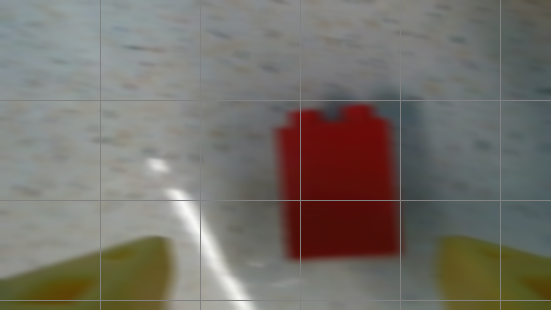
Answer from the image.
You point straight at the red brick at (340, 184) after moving 11 millimetres to the right and 10 millimetres up.
